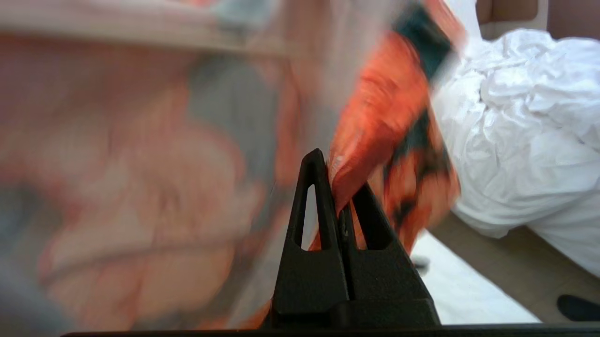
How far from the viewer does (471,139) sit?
1.048 metres

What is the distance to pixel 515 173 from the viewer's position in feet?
3.004

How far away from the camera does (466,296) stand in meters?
0.596

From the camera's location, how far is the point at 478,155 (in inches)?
40.23

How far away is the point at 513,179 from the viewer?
0.916 m

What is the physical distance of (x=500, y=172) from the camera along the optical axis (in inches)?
37.66

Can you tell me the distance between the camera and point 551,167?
0.838m
